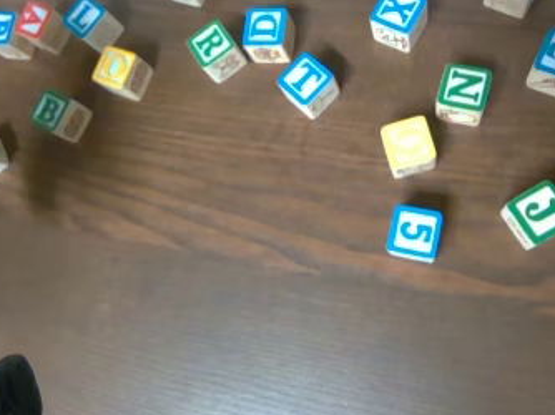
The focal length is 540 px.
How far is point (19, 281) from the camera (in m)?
0.435
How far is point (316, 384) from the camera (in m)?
0.362
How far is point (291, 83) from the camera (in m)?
0.378
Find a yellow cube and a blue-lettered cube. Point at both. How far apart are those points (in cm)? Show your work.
Yellow cube: pixel (406, 133), depth ≈ 35.1 cm
Blue-lettered cube: pixel (414, 239), depth ≈ 33.7 cm
Difference in the image plane ≈ 6.8 cm
Depth difference = 35.1 - 33.7 = 1.4 cm
Total distance = sqrt(difference in the image plane^2 + depth difference^2) = sqrt(6.8^2 + 1.4^2) = 6.9 cm
